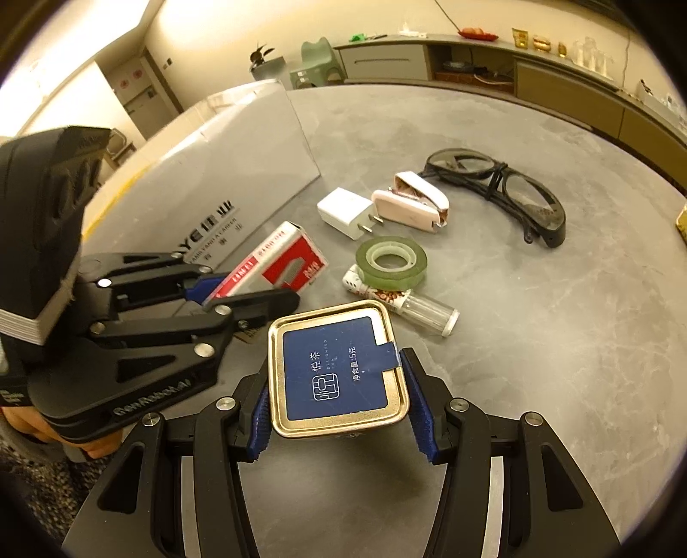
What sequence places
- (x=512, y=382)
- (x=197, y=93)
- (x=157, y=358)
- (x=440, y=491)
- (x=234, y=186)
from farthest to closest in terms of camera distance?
(x=197, y=93) → (x=234, y=186) → (x=512, y=382) → (x=440, y=491) → (x=157, y=358)

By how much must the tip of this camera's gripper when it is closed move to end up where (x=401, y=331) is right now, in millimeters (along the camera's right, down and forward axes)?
(38, -7, 34)

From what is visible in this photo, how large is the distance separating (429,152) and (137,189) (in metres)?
0.285

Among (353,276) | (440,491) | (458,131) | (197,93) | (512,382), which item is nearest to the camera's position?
(440,491)

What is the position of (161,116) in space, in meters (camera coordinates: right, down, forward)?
(-3.611, -3.413, 3.636)

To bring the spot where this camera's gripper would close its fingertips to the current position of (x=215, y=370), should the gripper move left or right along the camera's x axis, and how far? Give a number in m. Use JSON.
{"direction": "left", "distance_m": 0.051}

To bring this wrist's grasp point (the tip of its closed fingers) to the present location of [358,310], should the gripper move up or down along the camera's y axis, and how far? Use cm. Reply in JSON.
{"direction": "up", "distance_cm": 2.7}

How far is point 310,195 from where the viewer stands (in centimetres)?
26.5

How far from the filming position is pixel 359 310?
0.100 meters

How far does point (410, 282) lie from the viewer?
162 mm

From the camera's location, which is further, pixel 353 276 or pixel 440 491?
pixel 353 276

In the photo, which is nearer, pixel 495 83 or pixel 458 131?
pixel 458 131

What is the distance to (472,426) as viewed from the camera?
0.064 meters

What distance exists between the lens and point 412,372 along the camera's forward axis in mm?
95

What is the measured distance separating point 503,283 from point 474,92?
142.1cm

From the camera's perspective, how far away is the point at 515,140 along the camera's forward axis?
9.31 inches

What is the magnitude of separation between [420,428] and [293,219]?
220 millimetres

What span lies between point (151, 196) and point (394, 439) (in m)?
0.238

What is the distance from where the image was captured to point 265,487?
0.128m

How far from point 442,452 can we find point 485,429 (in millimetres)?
15

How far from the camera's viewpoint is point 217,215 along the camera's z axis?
21.4cm

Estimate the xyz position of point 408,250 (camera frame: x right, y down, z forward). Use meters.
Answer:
(0.049, -0.024, 0.181)

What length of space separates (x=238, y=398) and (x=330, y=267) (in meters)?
0.136

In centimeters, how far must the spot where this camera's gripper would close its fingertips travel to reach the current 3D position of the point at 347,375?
4.3

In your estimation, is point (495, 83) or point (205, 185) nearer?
point (205, 185)

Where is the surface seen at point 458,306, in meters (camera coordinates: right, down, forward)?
(0.077, 0.014, 0.160)

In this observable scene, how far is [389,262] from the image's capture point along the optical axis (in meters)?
0.182
